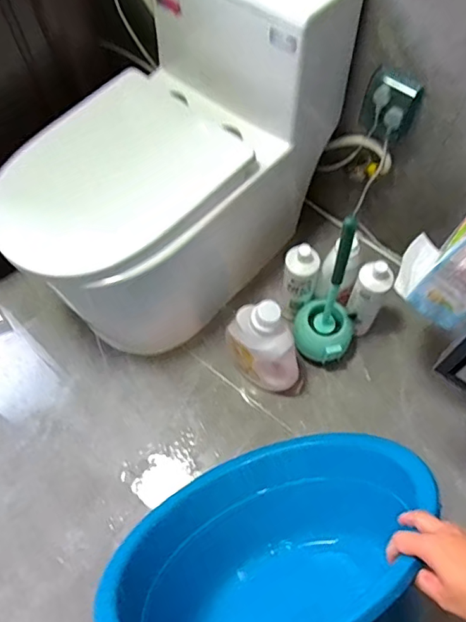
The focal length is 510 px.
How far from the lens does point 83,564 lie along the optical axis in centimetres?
105.9

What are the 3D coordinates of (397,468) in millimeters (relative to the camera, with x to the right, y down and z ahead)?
(233, 222, 717)

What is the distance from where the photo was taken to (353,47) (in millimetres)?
970

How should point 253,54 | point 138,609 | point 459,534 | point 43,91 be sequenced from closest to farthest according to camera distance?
point 459,534
point 138,609
point 253,54
point 43,91

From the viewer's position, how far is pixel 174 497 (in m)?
0.845

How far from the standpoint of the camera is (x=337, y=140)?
3.781 ft

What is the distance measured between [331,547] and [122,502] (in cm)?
47.6

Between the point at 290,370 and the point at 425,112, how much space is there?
0.589 metres

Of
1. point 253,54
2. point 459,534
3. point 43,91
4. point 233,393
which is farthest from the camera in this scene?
point 233,393

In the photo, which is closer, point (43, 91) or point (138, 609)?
point (138, 609)

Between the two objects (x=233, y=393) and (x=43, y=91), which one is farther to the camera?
(x=233, y=393)

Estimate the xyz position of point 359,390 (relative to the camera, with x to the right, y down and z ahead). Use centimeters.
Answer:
(30.0, 18.7, 119.7)

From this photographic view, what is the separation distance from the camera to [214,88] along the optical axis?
1.070 metres

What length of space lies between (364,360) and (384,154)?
483mm

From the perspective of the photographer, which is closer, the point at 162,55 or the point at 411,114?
the point at 411,114

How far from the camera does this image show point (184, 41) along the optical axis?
1.029m

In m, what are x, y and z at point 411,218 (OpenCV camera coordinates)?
(0.438, -0.226, 1.209)

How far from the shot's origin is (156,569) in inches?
30.51

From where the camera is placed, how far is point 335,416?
117.5 cm

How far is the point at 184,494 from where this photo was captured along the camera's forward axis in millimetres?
844

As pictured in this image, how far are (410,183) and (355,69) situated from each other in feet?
0.929

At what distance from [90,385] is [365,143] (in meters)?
0.853

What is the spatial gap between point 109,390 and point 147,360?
11.2cm
